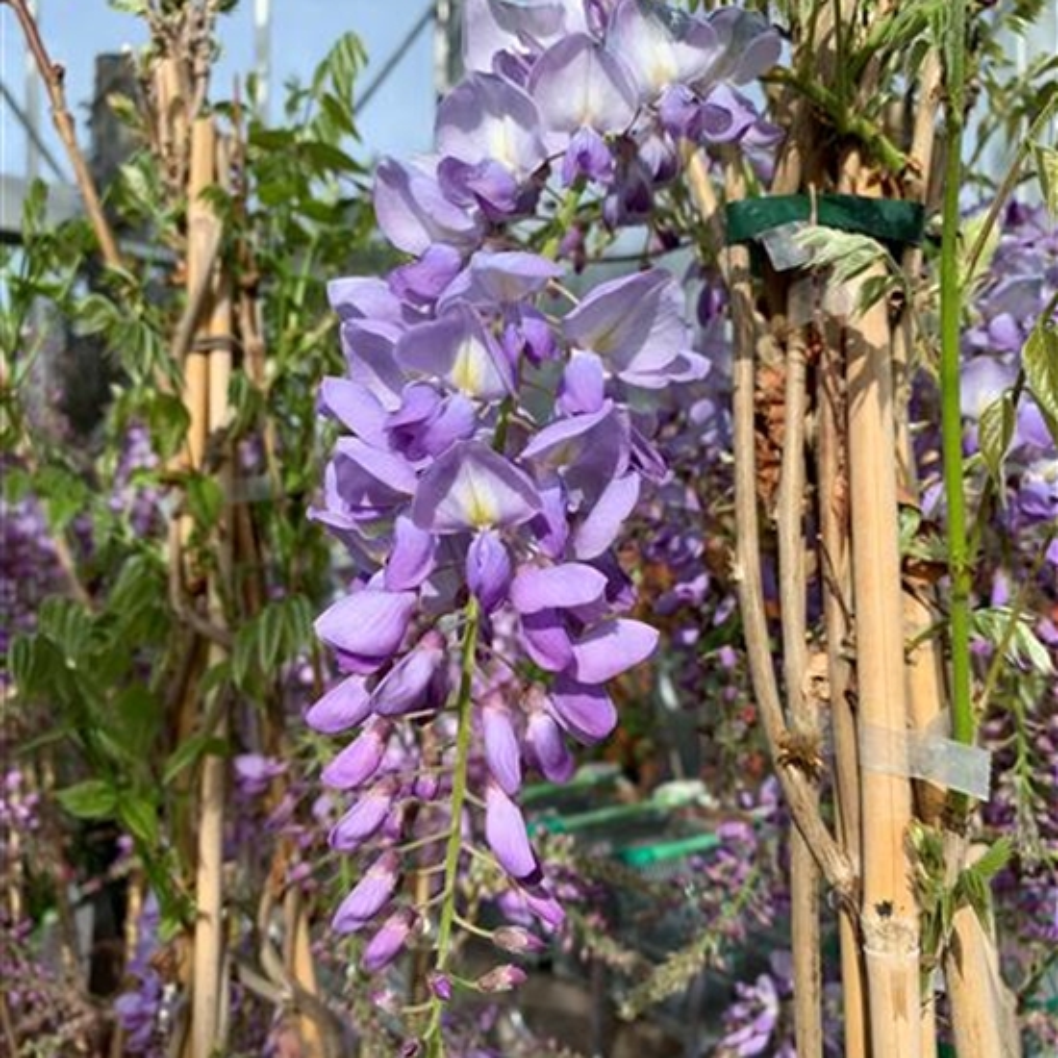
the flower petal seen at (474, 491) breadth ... 2.2 centimetres
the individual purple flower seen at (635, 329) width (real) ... 2.2 centimetres
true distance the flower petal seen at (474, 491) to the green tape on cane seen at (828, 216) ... 10.5 centimetres
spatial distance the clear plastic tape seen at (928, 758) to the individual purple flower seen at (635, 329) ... 10.4 centimetres
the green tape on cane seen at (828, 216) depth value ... 43.6 centimetres
